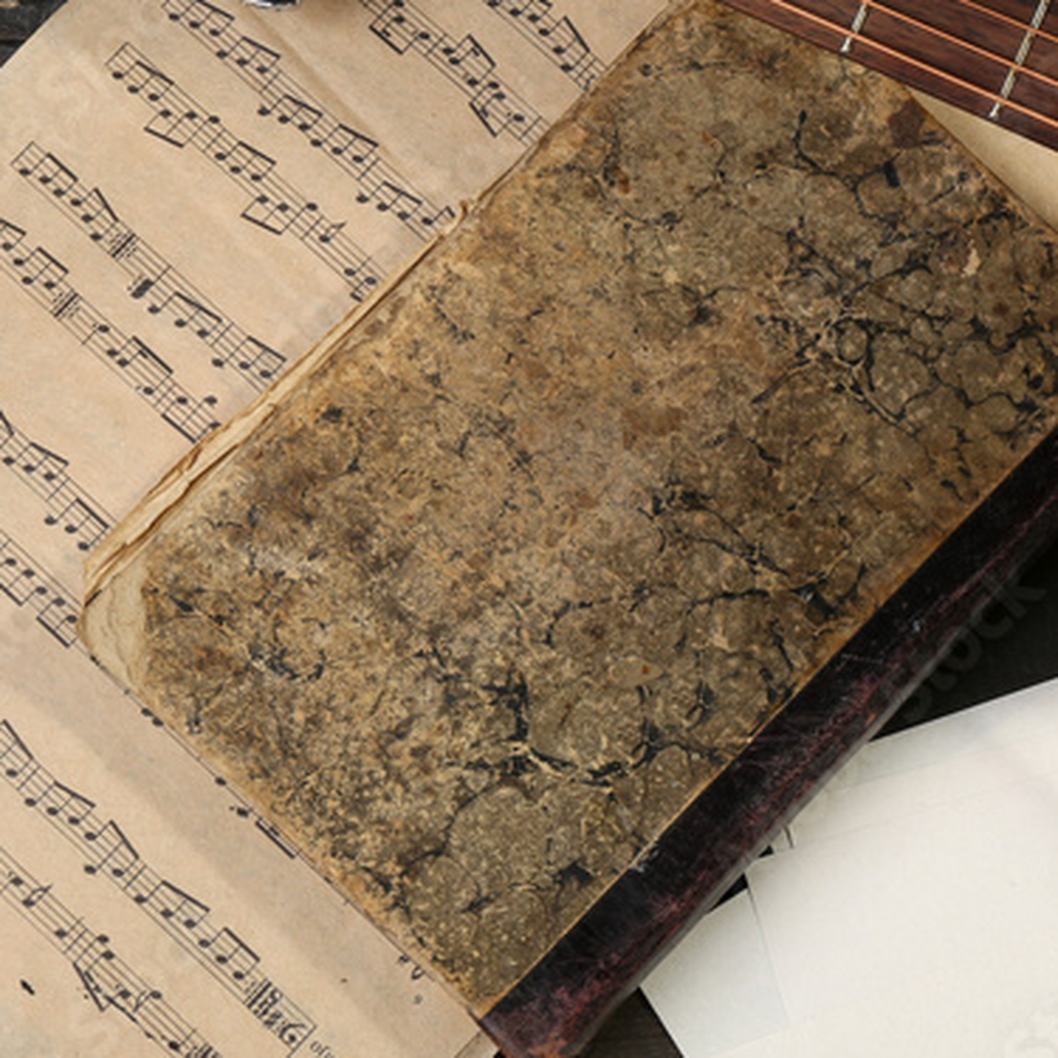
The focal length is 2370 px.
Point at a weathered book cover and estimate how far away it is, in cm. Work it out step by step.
Position in the image: (627, 509)
Edges: (280, 830), (991, 179)
Apparent span = sqrt((991 - 280)^2 + (830 - 179)^2) = 964 px
Actual span ≈ 21.5 cm
Distance from the camera = focal length * actual span / apparent span = 2370 * 21.5 / 964 = 52.9 cm
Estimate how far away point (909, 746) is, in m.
0.544
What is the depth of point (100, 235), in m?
0.549
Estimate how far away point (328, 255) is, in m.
0.550
